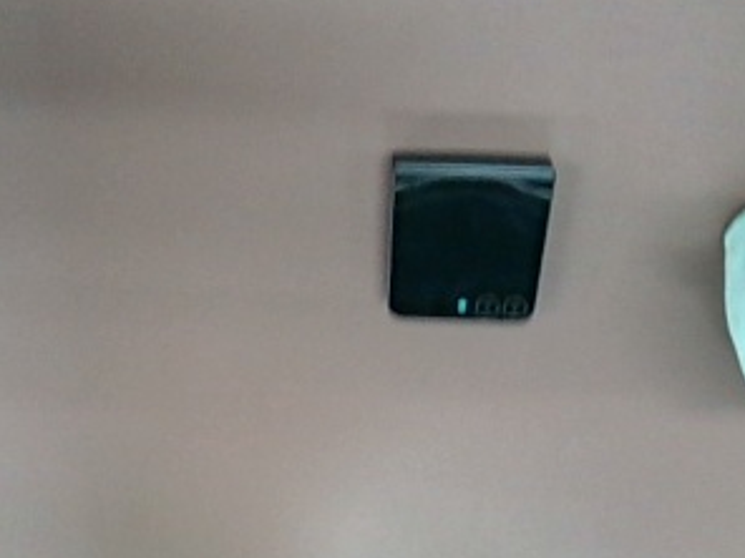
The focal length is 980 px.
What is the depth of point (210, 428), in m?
0.54
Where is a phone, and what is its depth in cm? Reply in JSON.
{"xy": [471, 237], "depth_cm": 44.6}
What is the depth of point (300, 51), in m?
0.41
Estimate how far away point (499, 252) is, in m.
0.45
